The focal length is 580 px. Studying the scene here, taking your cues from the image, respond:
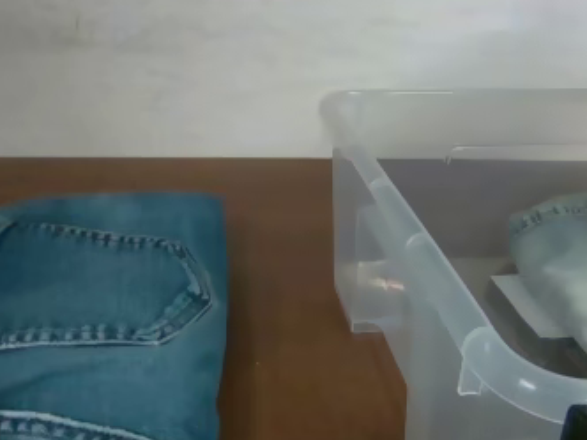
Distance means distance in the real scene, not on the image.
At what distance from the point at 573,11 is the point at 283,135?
1.041ft

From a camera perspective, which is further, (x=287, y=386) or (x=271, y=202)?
(x=271, y=202)

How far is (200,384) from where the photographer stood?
276 mm

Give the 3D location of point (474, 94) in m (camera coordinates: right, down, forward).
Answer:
(0.120, -0.083, 0.385)

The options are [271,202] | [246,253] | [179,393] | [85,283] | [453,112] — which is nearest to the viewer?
[179,393]

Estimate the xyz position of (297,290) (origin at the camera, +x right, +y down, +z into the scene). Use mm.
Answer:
(3, 52, 419)

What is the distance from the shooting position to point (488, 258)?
1.473 ft

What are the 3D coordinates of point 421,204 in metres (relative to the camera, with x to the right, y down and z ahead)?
(0.093, -0.011, 0.420)

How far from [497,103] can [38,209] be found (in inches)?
12.88

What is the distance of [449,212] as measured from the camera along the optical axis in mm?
426

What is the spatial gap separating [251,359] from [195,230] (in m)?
0.105

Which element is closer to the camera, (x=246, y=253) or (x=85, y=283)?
(x=85, y=283)

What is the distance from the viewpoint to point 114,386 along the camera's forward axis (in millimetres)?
258

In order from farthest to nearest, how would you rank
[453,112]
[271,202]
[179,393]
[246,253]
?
[271,202], [246,253], [453,112], [179,393]

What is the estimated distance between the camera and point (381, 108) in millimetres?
381

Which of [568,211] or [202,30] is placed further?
[202,30]

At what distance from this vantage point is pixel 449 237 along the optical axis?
43.6 cm

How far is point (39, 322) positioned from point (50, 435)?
0.068m

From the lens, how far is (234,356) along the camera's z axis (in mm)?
355

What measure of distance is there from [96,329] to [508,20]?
1.645 ft

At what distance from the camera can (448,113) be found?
0.388 m

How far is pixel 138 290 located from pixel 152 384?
81 mm

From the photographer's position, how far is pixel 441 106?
385 millimetres
